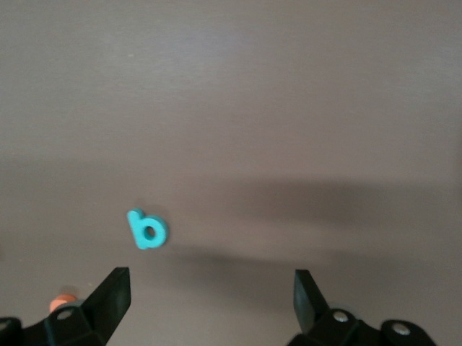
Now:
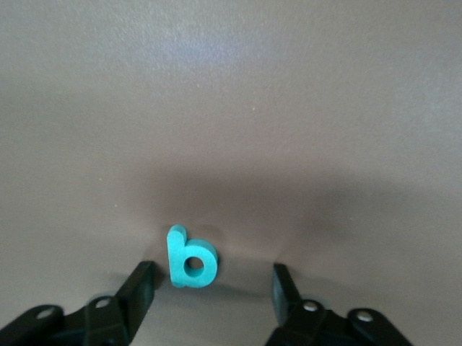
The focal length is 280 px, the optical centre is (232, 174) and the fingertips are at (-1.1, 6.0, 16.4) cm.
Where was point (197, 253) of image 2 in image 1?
[149, 223]
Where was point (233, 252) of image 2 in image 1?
[178, 221]
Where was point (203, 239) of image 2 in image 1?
[155, 215]
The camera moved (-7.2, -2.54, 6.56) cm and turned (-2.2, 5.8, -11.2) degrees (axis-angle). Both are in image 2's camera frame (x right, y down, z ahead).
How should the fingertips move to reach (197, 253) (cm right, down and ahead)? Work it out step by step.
Match in image 1: (149, 223)
Lens distortion: small
With the camera's turn undone = (149, 223) rotated by (2.2, -5.8, 11.2) degrees = (110, 193)
Shift in x = 110 - 197 = -87 px
Pixels from centre = 110 - 232 = -122 px
Depth = (focal length × move right - pixels from centre × move ahead) / shift = (280 × (-7.2) - (-122) × 6.56) / (-87) = (-2016 - (-800.32)) / (-87) = -1215.68 / (-87) = 14.0 cm
Right of the camera = (x - centre x) × depth / focal length = (197 - 232) × 14.0 / 280 = -1.8 cm
Down from the camera = (y - centre y) × depth / focal length = (253 - 174) × 14.0 / 280 = 4.0 cm
From the fingertips = (right, down, depth) - fingertips = (-1.8, 4.0, 14.0) - (-1.1, 6.0, 16.4) = (-0.7, -2.0, -2.4) cm
Between the fingers? no
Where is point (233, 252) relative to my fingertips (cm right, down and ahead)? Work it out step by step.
Match in image 1: (178, 221)
Lens distortion: small
With the camera's turn undone = (178, 221) rotated by (2.2, -5.8, 11.2) degrees = (141, 197)
Shift in x = 141 - 233 = -92 px
Pixels from centre = 141 - 232 = -91 px
Depth = (focal length × move right - pixels from centre × move ahead) / shift = (280 × (-7.2) - (-91) × 6.56) / (-92) = (-2016 - (-596.96)) / (-92) = -1419.04 / (-92) = 15.4 cm
Right of the camera = (x - centre x) × depth / focal length = (233 - 232) × 15.4 / 280 = 0.1 cm
Down from the camera = (y - centre y) × depth / focal length = (252 - 174) × 15.4 / 280 = 4.3 cm
From the fingertips = (right, down, depth) - fingertips = (0.1, 4.3, 15.4) - (-1.1, 6.0, 16.4) = (1.2, -1.7, -1.0) cm
Between the fingers? maybe
